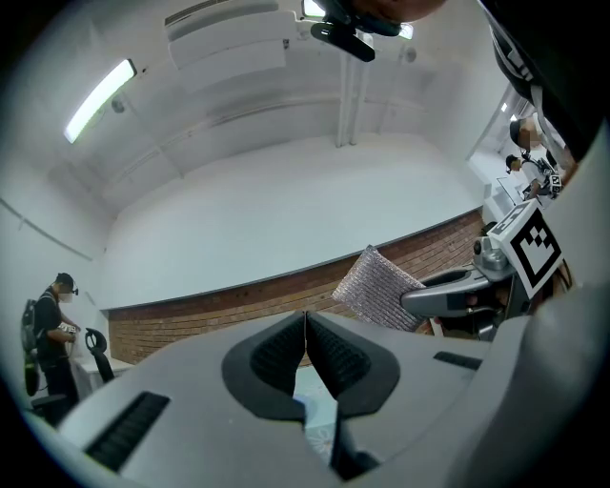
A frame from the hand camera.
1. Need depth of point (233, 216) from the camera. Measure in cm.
about 122.3 centimetres
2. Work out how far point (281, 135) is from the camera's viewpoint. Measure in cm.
about 162.0 centimetres
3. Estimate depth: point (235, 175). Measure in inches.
about 57.8 inches
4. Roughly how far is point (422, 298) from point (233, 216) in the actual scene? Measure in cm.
about 137.1 centimetres
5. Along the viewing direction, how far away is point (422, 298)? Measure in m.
about 0.120 metres
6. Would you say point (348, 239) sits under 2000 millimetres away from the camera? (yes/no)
yes
